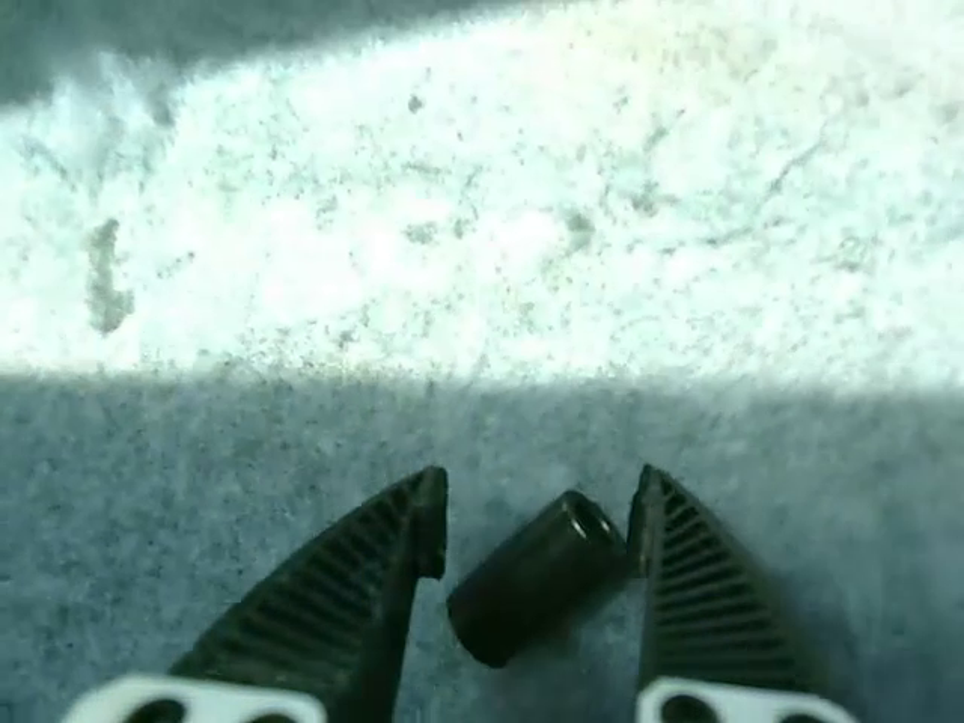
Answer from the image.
How far should the jaws open to grab the black sleeve?
Options: 1.8 cm | 7.3 cm | 3.6 cm
1.8 cm
Compute the real length of the black sleeve.
Options: 3.8 cm | 1.2 cm | 2.1 cm
3.8 cm
